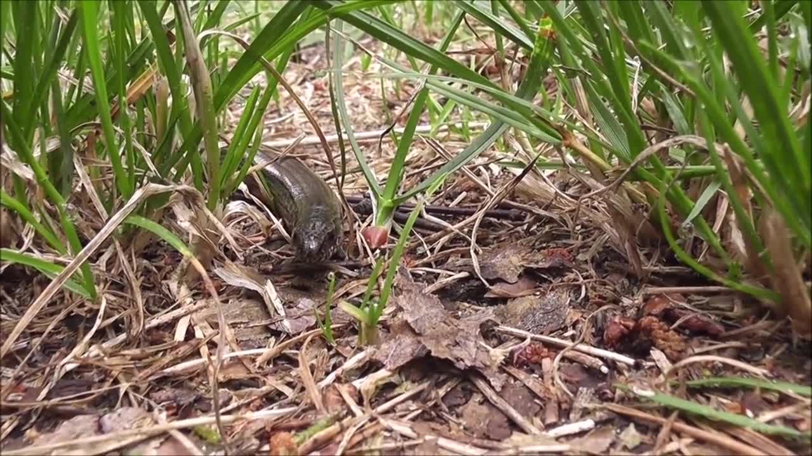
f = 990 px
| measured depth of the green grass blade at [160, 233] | 279 mm |
